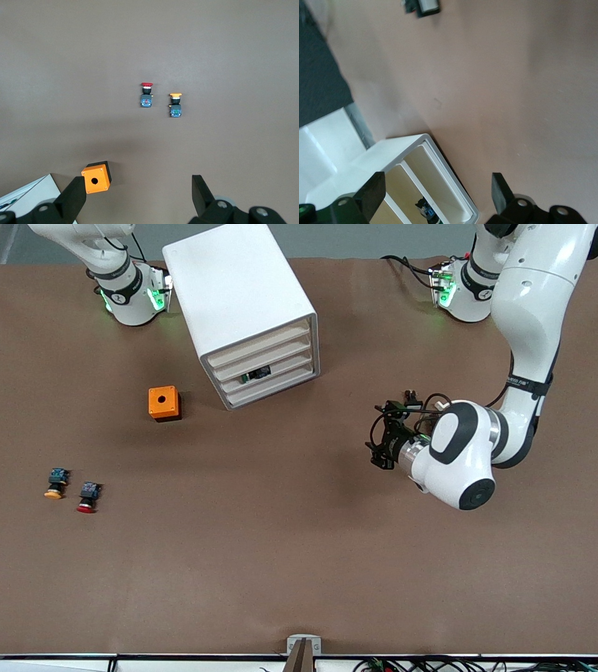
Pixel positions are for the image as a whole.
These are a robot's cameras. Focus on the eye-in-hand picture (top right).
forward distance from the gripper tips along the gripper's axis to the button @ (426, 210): 0.237 meters.
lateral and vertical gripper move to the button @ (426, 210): 0.045 meters left, 0.183 meters down.
